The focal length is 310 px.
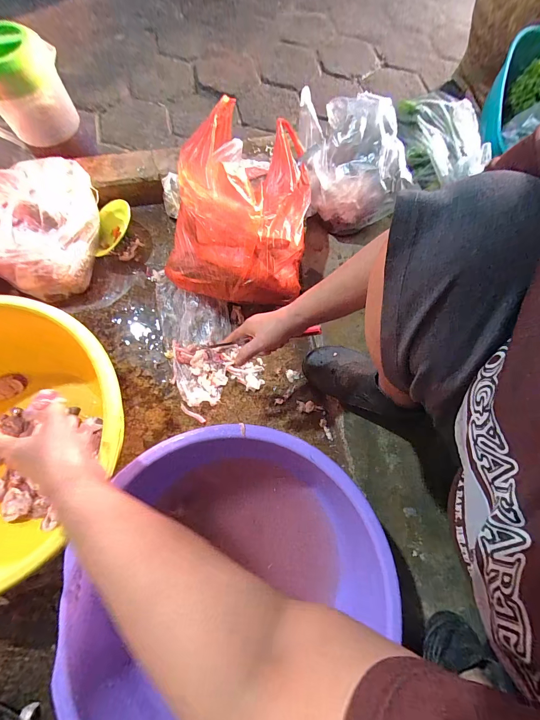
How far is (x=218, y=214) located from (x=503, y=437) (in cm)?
55.5

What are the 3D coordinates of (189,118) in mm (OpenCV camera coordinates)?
(-227, -676, 872)

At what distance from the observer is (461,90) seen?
1009 mm

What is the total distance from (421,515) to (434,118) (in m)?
0.83

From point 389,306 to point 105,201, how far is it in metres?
0.77

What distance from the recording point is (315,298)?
45.1 centimetres

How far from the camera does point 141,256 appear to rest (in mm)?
732

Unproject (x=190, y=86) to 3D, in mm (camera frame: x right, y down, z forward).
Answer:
(-243, -834, 952)

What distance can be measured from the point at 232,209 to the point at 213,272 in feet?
0.40

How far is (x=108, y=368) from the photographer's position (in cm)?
48.3

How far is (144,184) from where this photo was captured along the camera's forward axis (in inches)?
29.48

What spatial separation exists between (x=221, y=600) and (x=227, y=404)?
0.45 meters

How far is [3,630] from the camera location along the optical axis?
523 mm

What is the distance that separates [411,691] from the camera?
14.0cm

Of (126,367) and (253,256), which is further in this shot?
(126,367)

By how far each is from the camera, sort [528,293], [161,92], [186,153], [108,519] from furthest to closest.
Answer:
[161,92] → [186,153] → [108,519] → [528,293]

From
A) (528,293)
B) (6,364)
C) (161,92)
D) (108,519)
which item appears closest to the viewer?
(528,293)

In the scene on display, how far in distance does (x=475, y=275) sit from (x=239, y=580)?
0.26m

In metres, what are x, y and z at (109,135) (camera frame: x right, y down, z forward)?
(-0.449, -0.627, 0.869)

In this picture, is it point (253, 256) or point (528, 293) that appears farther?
point (253, 256)

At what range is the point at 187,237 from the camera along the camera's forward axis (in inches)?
24.46

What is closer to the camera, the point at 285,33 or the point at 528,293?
the point at 528,293

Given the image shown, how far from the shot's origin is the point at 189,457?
55.9cm
